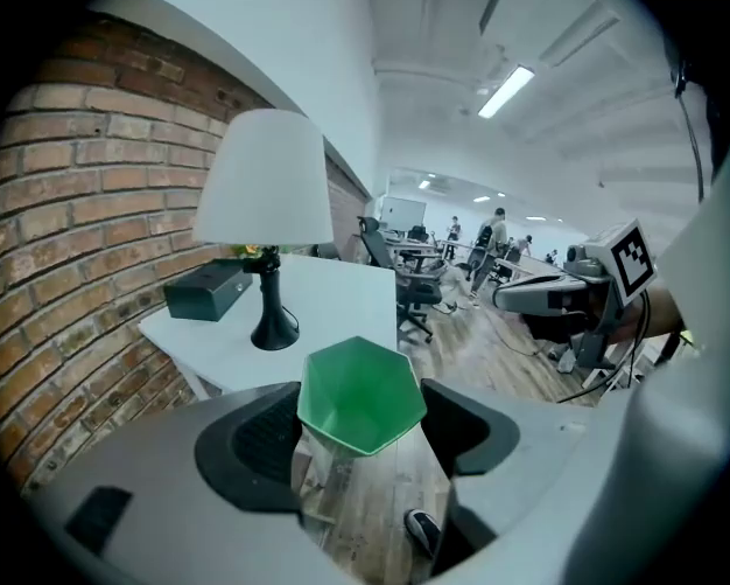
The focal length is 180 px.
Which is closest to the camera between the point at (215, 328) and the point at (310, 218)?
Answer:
the point at (310, 218)
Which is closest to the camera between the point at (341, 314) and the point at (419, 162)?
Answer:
the point at (341, 314)
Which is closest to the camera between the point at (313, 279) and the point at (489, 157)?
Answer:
the point at (313, 279)
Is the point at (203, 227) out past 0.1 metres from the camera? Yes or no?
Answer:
yes
